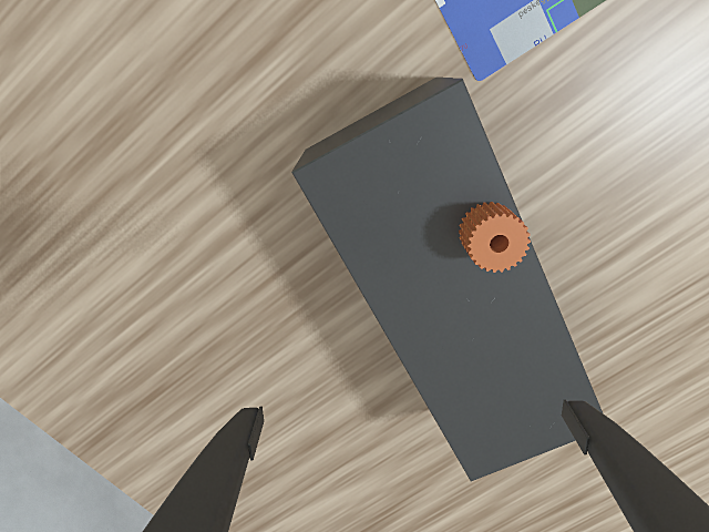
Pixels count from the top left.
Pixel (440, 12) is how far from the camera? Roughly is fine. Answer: 27 cm
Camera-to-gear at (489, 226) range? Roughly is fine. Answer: 22 cm
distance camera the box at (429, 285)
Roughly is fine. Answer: 25 cm
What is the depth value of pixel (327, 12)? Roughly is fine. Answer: 27 cm
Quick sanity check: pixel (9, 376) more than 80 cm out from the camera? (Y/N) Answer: N
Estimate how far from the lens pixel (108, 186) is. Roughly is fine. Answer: 31 cm
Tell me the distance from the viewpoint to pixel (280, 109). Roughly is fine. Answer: 29 cm
